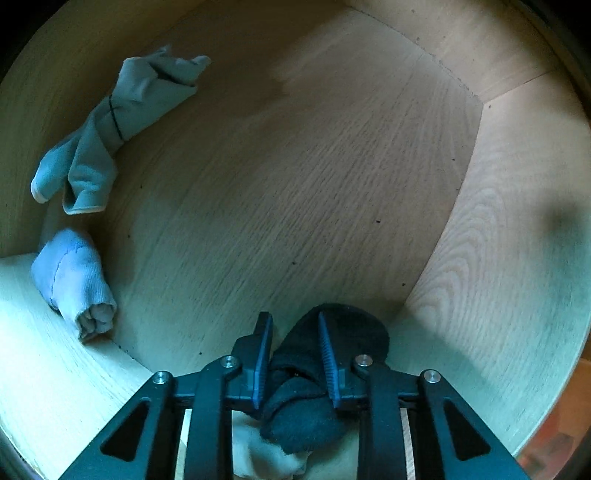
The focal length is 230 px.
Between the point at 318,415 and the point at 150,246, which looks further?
the point at 150,246

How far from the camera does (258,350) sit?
87 mm

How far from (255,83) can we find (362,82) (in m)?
0.09

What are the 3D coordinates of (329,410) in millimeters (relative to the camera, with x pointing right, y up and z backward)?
(16, -68, -82)

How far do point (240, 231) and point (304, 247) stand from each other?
0.04 metres

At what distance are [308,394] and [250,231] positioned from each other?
101 millimetres

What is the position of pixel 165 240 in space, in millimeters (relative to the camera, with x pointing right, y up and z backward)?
(-89, 10, -140)

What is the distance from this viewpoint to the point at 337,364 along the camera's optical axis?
79mm

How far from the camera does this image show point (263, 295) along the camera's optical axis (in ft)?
0.47

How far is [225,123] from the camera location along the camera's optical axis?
13.9 centimetres

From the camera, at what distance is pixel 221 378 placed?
2.66 inches

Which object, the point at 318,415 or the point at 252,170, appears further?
the point at 252,170

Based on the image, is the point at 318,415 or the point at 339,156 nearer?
the point at 318,415

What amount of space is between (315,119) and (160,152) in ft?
0.39

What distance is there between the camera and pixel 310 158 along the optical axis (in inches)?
5.58

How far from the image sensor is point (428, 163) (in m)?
0.14

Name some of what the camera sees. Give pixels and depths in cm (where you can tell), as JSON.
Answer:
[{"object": "black bundled garment", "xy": [303, 414], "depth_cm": 8.3}, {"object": "crumpled pale grey garment", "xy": [111, 122]}, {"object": "pale wooden drawer", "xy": [296, 166], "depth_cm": 14.2}]

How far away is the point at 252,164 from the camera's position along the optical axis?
141 mm
